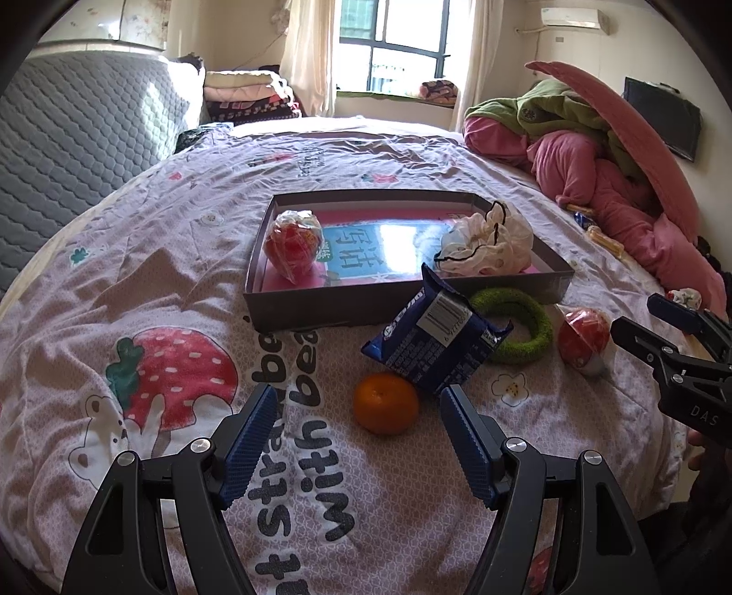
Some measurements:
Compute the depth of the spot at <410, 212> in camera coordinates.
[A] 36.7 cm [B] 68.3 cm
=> A
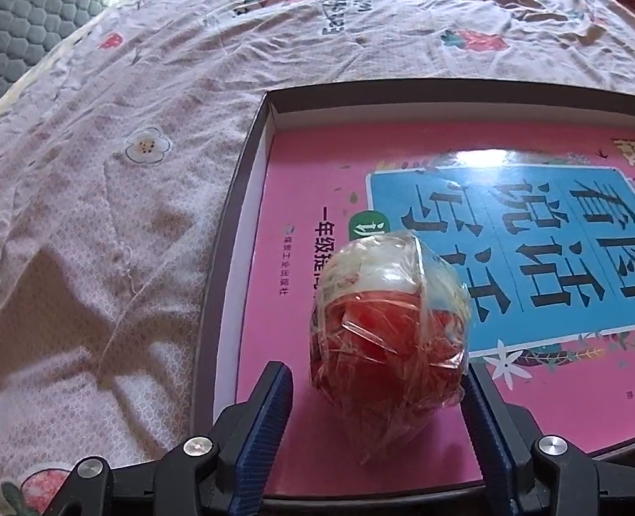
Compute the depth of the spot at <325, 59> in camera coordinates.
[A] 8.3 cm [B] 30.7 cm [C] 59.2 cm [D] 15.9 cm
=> B
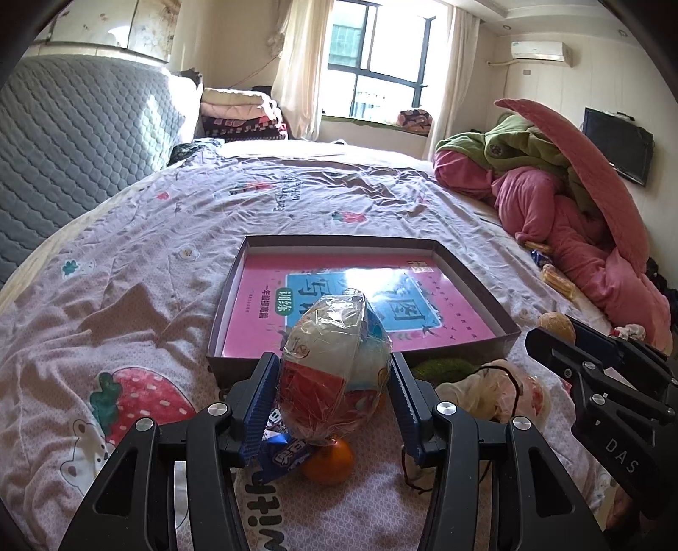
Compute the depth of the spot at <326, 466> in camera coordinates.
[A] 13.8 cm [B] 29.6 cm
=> A
